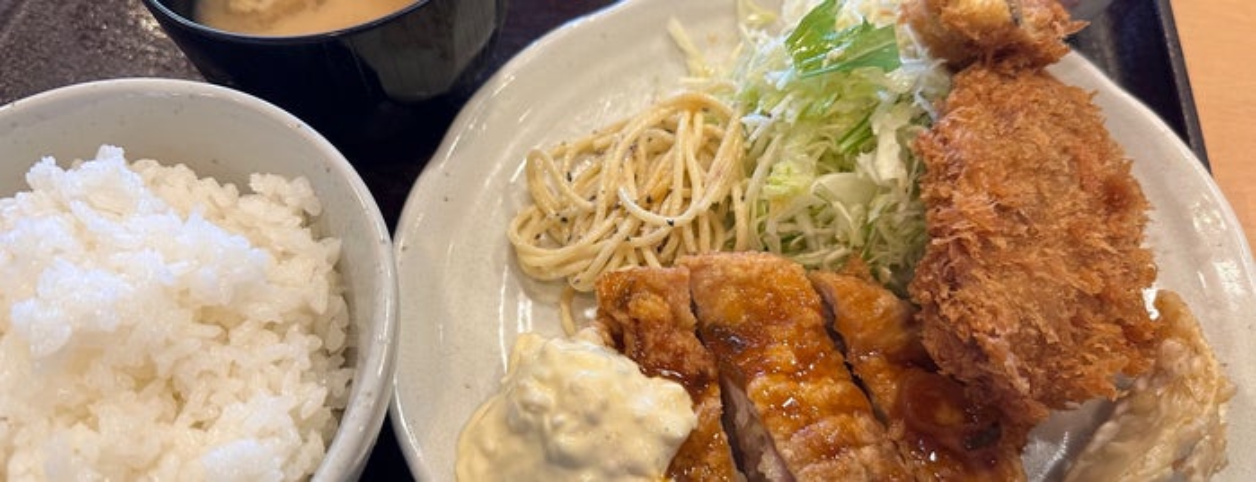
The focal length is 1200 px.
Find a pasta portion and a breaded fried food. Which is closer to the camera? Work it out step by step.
Pasta portion: at (635, 193), depth ≈ 37.0 cm
Breaded fried food: at (1032, 245), depth ≈ 30.7 cm
Comparison: 30.7 < 37.0
Answer: breaded fried food
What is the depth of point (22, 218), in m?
0.265
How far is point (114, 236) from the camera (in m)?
0.262
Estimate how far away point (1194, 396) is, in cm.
30.4
